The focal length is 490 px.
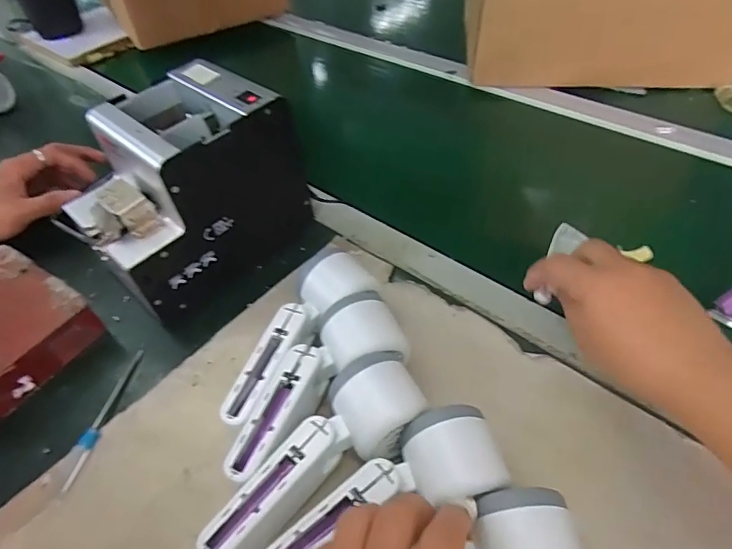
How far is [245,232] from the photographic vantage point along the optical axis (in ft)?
1.46

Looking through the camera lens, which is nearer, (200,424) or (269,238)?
(200,424)

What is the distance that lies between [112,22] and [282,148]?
76.5 centimetres

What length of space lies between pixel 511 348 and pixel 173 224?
29.8 centimetres

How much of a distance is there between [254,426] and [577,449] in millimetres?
223

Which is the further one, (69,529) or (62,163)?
(62,163)

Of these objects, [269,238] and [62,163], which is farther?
[62,163]

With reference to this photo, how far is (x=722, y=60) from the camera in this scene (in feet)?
2.06

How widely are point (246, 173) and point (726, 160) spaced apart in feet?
1.74

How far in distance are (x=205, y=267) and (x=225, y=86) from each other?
0.518 feet

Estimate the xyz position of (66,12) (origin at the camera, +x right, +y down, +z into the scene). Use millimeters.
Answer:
(-534, -467, 875)

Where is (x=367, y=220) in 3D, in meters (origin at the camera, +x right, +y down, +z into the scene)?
(0.002, -0.055, 0.505)

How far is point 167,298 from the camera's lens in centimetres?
42.2

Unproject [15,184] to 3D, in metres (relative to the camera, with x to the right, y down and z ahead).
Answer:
(-0.355, -0.091, 0.497)

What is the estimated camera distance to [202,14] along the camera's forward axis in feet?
2.71

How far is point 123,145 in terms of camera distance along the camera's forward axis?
393 mm

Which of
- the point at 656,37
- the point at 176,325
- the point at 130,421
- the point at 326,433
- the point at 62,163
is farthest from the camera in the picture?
the point at 656,37

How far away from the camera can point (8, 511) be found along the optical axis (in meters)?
0.34

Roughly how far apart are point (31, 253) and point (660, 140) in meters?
0.71

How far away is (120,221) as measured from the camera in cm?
39.9

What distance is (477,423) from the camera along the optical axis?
1.023ft

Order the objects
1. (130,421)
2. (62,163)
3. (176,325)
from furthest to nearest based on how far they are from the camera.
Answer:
(62,163) → (176,325) → (130,421)

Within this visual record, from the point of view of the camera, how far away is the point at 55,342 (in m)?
0.41
